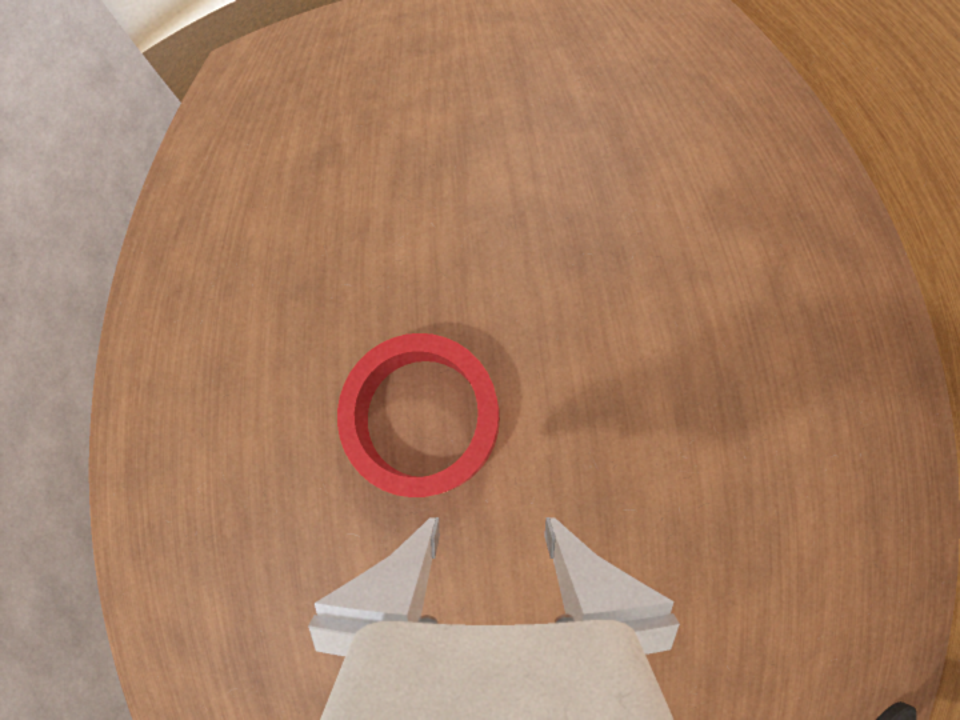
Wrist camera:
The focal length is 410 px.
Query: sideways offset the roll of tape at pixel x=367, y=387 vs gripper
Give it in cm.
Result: Left by 7.8 cm
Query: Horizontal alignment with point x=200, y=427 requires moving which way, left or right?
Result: Left
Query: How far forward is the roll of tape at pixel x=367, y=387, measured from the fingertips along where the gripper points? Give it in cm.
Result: 9.7 cm
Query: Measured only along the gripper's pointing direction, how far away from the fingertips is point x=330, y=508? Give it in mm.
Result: 84 mm
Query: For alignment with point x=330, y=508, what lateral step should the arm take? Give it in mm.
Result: Left by 107 mm
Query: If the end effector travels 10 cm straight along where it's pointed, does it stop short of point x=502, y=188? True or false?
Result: True
